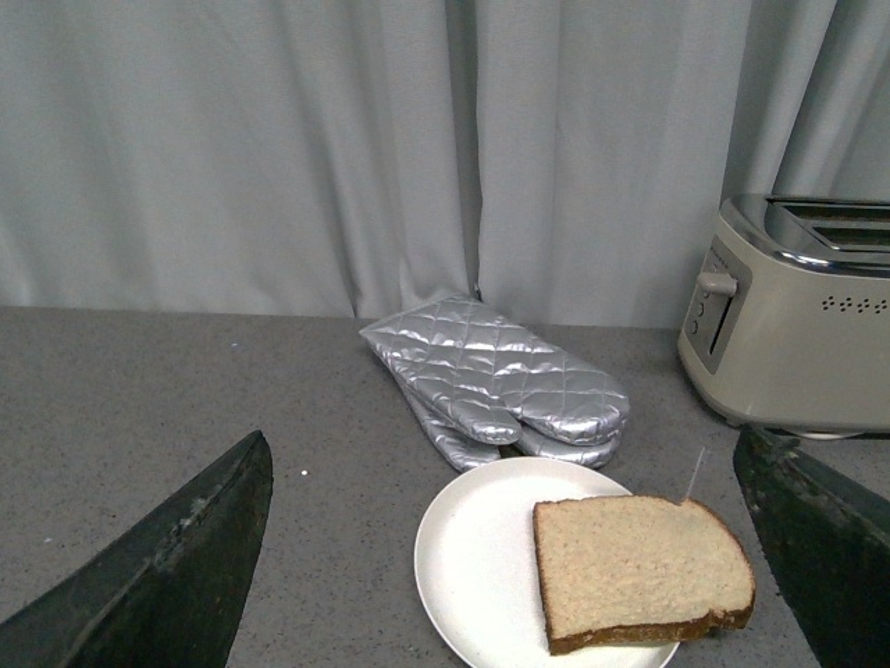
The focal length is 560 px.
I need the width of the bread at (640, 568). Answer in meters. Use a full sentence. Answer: The real-world width of the bread at (640, 568) is close to 0.138 m.
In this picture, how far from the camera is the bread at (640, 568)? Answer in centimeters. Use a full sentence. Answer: The bread at (640, 568) is at a depth of 37.0 cm.
